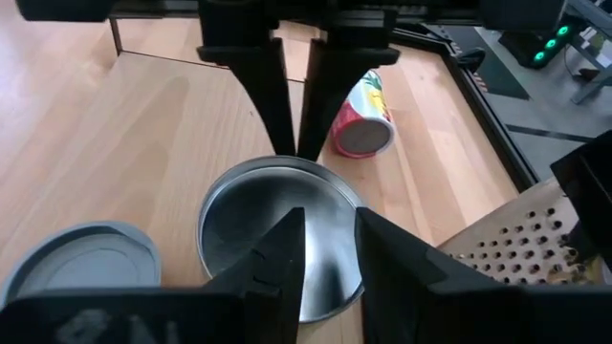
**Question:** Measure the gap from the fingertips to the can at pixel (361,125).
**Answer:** About 21.8cm.

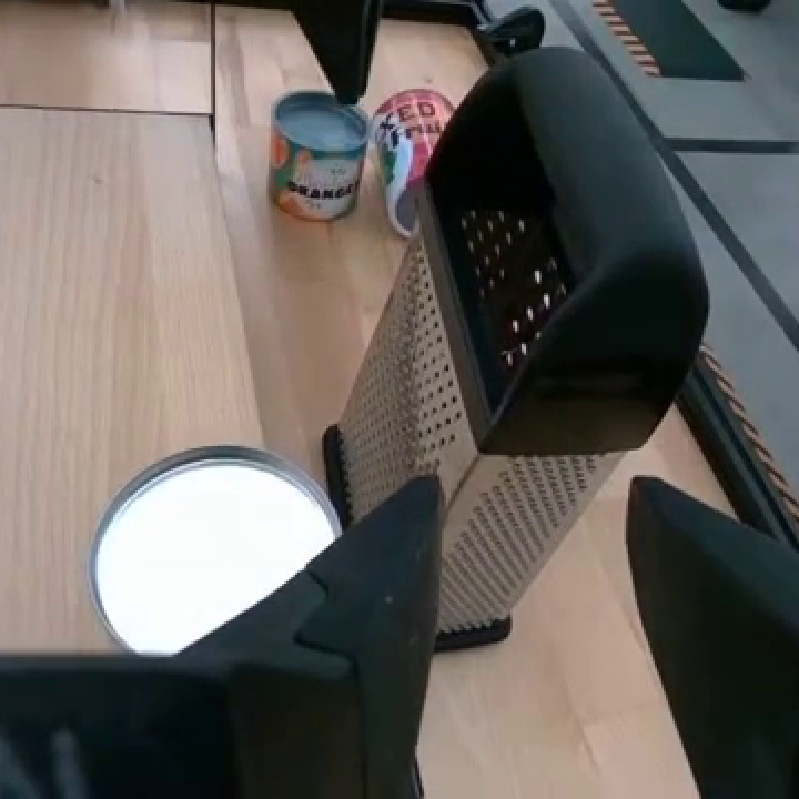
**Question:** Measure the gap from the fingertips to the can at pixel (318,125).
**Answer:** About 40.9cm.

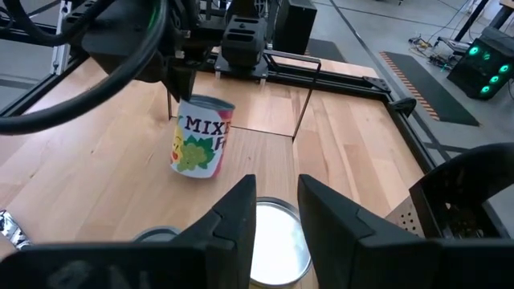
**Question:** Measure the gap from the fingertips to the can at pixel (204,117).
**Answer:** About 19.1cm.

